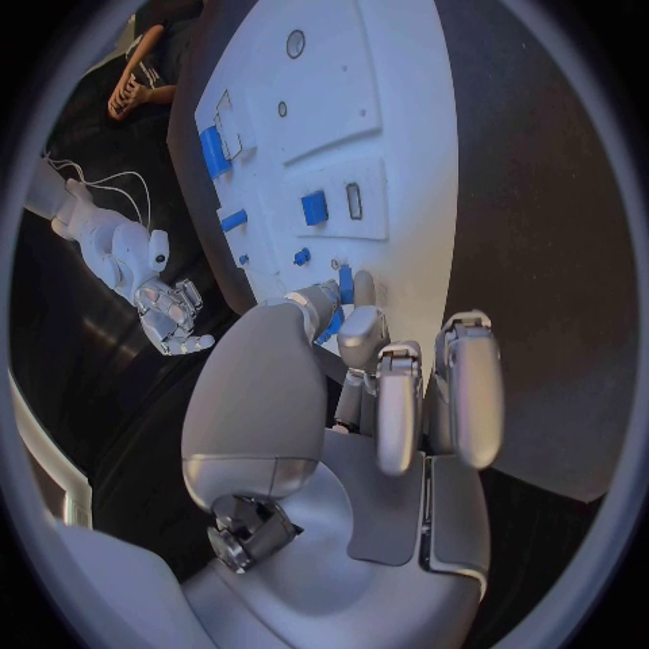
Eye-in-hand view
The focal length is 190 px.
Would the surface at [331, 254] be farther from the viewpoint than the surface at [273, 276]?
no
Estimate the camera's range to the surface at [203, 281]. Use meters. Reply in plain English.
The surface at [203, 281] lies at roughly 0.953 m from the camera.
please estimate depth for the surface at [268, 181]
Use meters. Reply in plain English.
The estimated depth of the surface at [268, 181] from the camera is 0.193 m.
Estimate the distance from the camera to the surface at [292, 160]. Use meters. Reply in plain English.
The distance from the camera to the surface at [292, 160] comes out to 0.151 m.
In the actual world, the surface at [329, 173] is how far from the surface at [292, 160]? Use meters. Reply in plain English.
Straight-line distance, the surface at [329, 173] to the surface at [292, 160]: 0.045 m.
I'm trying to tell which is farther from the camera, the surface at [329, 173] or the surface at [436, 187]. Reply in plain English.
Of the pair the surface at [329, 173] and the surface at [436, 187], the one farther out is the surface at [329, 173].
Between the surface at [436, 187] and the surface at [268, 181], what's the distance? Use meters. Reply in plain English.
In the real scene, the surface at [436, 187] and the surface at [268, 181] are separated by 0.185 m, point to point.
